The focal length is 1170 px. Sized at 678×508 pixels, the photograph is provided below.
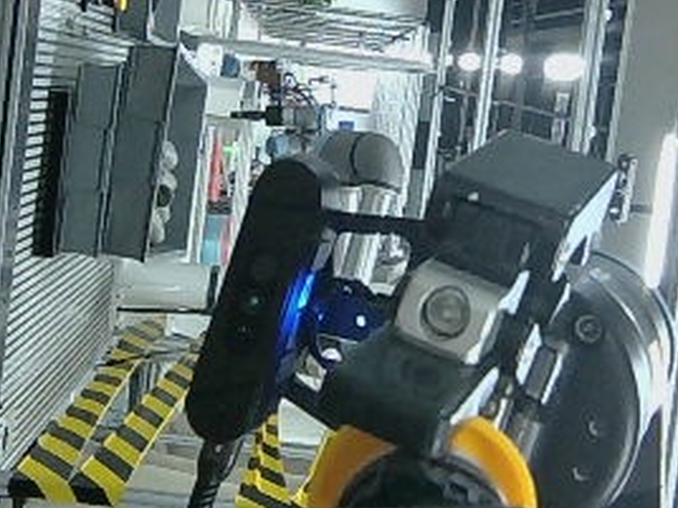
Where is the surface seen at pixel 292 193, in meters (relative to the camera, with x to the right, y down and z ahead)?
(-0.014, -0.018, 0.348)

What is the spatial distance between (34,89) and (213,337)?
66.92 inches

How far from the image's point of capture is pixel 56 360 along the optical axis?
247.9cm

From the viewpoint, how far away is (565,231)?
24.3 centimetres

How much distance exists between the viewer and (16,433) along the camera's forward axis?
2.19 m

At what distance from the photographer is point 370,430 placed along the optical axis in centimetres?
26.3

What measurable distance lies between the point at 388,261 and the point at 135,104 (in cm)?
183.7

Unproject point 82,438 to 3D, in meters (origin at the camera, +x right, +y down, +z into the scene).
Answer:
(-0.504, 0.361, 2.329)

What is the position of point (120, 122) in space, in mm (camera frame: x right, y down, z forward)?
(-404, -243, 2152)

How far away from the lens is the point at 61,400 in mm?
2608

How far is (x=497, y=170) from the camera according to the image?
25.7 centimetres

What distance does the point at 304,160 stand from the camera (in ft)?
1.16

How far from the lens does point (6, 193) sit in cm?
190.9

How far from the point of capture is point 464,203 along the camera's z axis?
0.813ft

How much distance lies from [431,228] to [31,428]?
2.19m
